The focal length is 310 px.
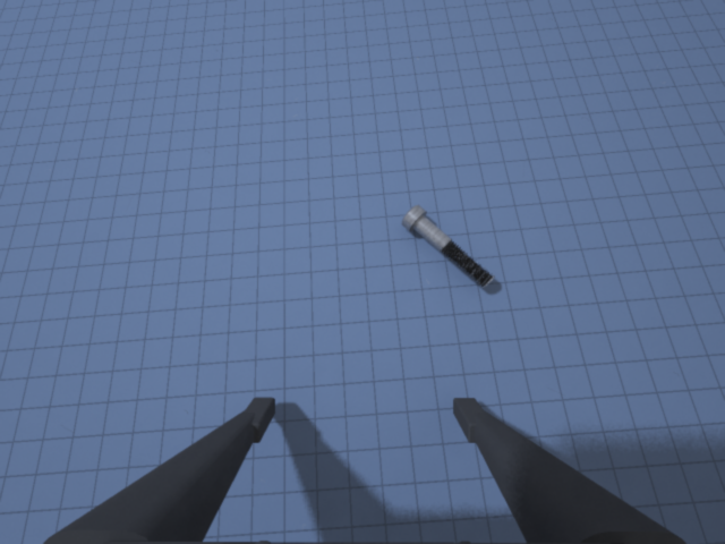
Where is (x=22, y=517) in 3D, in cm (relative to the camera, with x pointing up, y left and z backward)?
(-9.8, 13.6, -12.3)

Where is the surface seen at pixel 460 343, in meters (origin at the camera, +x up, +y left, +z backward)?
(-0.032, -0.043, -0.136)

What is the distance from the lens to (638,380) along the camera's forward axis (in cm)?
12.9

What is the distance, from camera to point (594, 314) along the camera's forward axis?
138mm

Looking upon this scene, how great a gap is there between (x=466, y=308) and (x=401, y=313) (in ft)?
0.10

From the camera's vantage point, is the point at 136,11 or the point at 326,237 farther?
the point at 136,11

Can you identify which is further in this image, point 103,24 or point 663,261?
point 103,24

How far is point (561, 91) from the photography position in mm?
174

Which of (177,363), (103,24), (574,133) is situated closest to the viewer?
(177,363)

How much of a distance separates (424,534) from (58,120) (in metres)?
0.28

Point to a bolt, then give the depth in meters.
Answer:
(444, 244), 0.140 meters

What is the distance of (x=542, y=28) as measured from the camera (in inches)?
7.41

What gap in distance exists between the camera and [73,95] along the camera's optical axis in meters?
0.19

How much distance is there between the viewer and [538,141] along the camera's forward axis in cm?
16.5

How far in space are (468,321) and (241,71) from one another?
0.637 feet

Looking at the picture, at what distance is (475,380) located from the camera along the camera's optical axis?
5.19 inches

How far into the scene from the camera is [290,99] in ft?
0.59

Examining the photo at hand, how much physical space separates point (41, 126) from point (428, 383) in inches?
10.20
